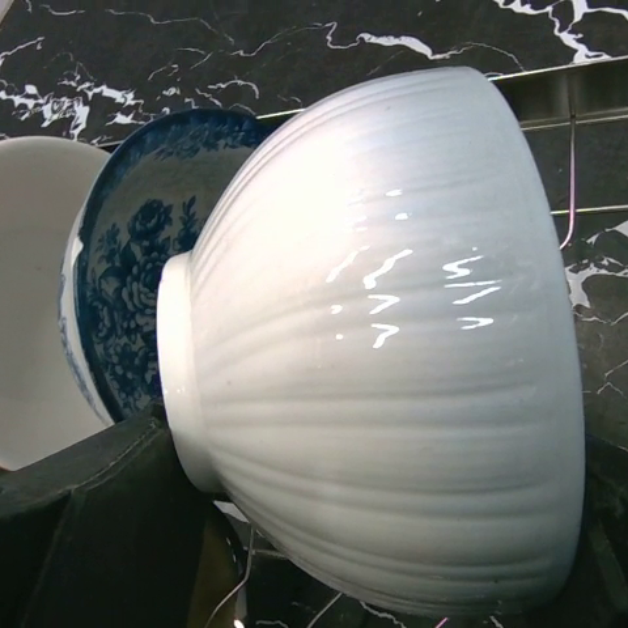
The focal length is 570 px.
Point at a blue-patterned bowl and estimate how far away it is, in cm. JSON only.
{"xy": [130, 255], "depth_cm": 18.6}
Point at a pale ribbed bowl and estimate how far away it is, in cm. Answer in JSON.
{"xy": [386, 353], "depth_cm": 7.5}
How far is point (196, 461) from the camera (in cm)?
9.8
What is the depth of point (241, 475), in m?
0.091
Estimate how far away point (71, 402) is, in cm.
20.2
